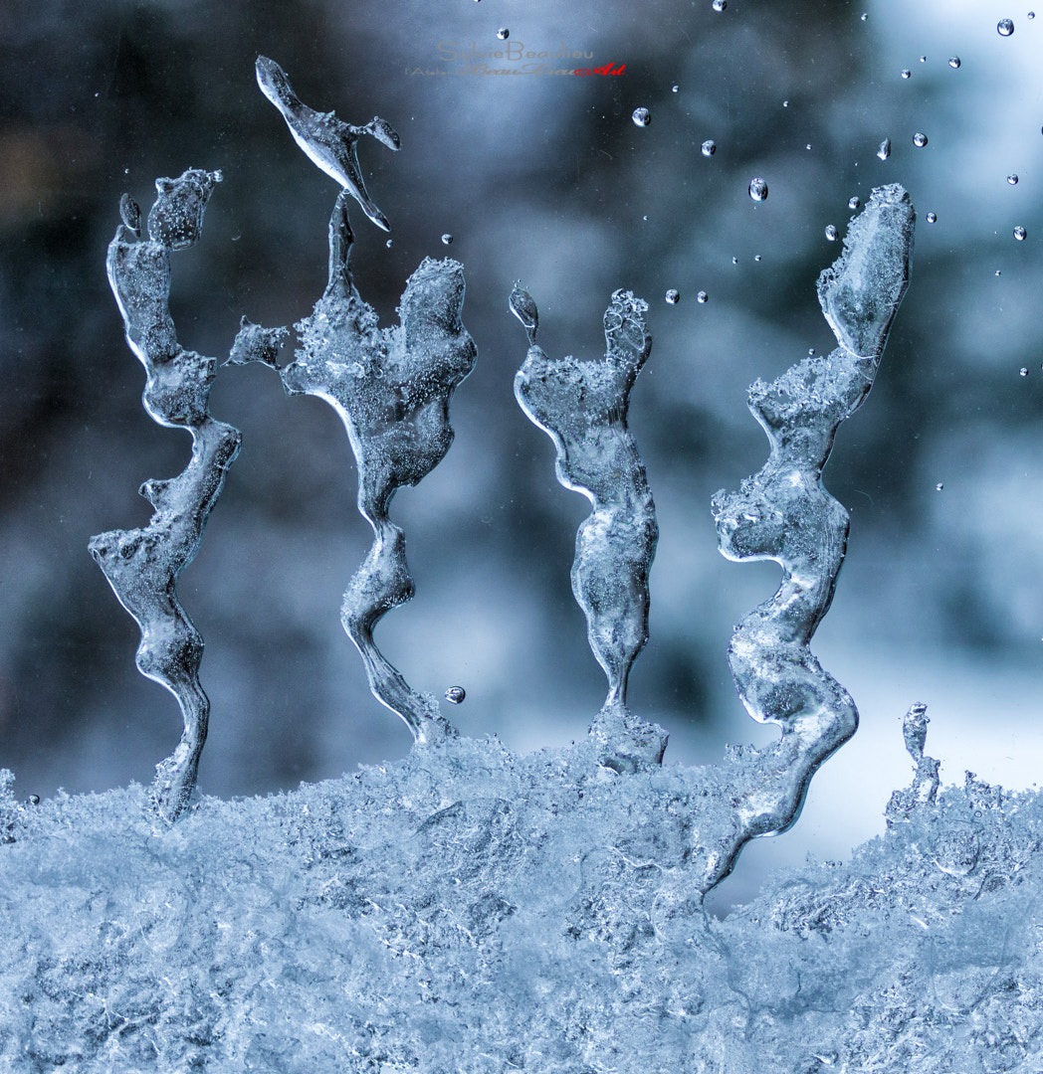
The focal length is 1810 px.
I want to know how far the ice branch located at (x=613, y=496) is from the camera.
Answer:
20.8 cm from the camera.
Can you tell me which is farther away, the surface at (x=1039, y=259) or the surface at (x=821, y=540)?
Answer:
Looks like the surface at (x=1039, y=259).
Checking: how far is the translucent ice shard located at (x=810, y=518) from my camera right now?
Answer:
That's 20.3 cm.
